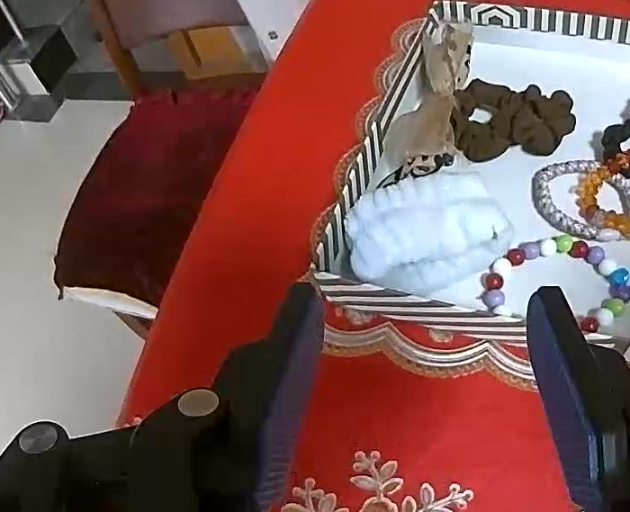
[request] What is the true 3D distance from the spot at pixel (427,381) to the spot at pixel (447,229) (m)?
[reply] I get 0.075 m.
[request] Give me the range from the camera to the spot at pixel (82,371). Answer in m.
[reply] 1.223 m or so.
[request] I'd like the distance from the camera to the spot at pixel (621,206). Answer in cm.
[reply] Approximately 27.3 cm.
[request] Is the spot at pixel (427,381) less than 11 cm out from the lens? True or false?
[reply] false
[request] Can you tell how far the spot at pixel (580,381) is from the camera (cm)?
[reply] About 8.3 cm.
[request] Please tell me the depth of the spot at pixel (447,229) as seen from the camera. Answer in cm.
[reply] It's about 25.8 cm away.
